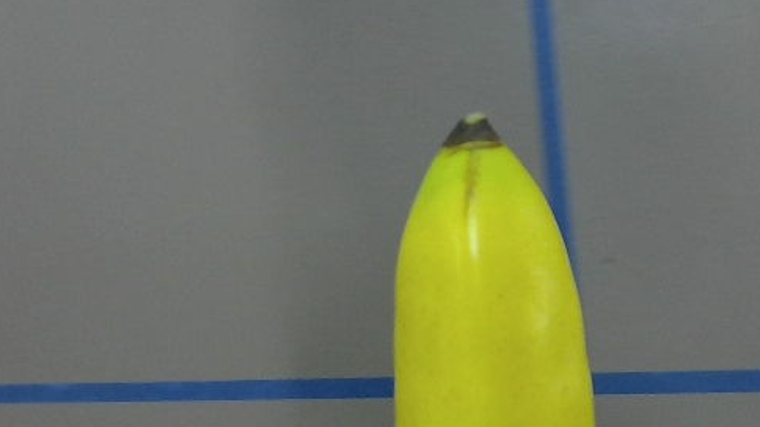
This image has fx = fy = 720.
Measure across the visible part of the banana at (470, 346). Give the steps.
Physical size: about 3.8 cm
Endpoints: (394, 346), (584, 346)
Apparent size = 584 - 394 = 190 px
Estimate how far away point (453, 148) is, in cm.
15.0
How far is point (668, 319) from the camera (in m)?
0.338
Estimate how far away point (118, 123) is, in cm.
37.7
